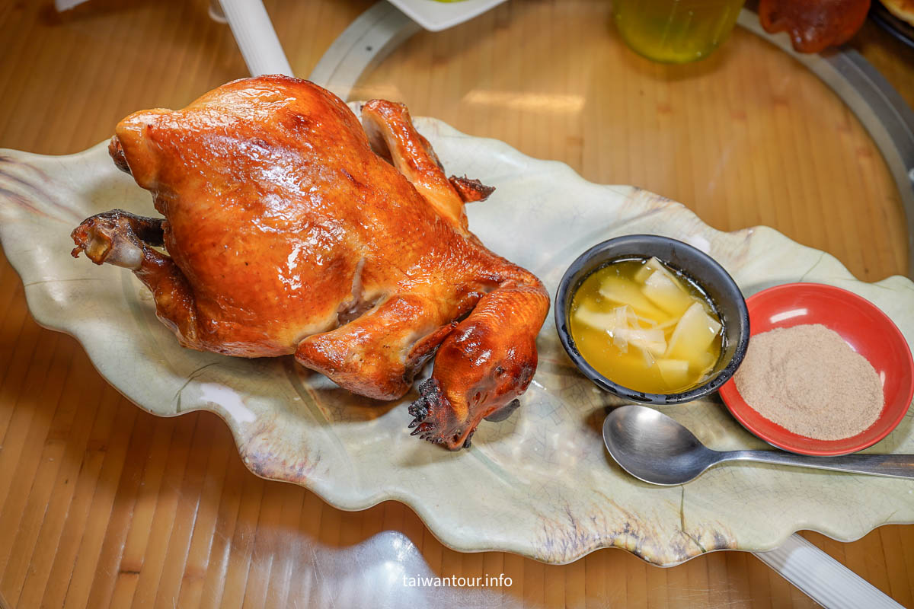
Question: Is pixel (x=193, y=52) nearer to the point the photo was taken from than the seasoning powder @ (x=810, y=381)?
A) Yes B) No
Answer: B

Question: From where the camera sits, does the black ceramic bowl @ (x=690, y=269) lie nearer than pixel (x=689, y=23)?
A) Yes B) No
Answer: A

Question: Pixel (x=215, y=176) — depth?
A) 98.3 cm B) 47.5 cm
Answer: B

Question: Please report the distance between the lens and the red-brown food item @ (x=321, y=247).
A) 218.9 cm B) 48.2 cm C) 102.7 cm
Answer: B

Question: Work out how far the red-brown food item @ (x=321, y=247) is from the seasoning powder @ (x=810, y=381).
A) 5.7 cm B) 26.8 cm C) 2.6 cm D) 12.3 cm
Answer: B

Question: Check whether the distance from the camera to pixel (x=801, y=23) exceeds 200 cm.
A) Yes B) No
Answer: B

